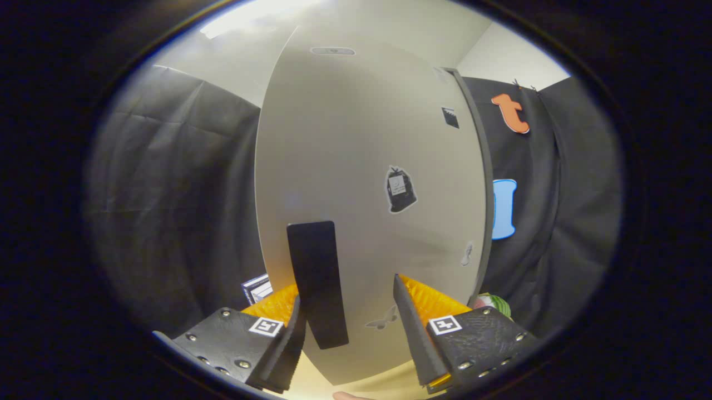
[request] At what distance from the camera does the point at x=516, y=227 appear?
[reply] Its depth is about 0.649 meters.
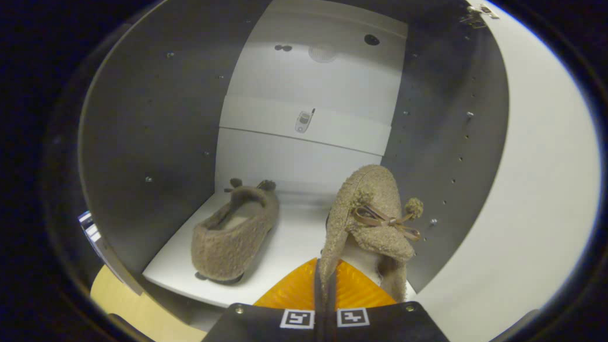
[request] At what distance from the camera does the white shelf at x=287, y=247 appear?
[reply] Its depth is about 0.253 meters.
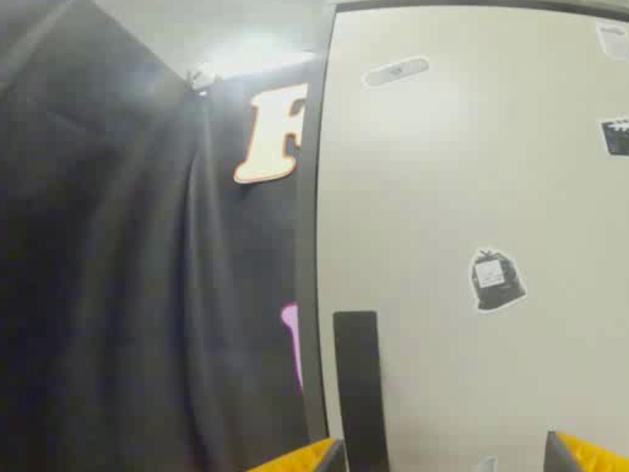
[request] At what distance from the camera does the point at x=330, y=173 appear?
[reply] Its depth is about 0.299 meters.
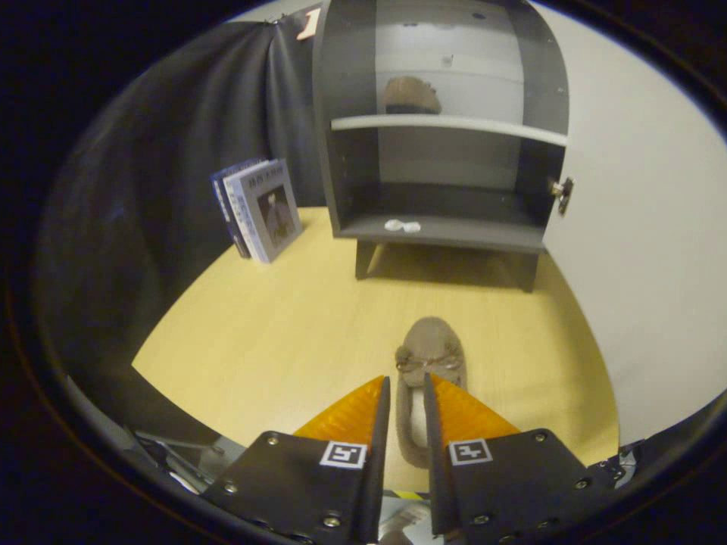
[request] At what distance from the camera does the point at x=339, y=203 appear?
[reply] Its depth is about 0.399 meters.
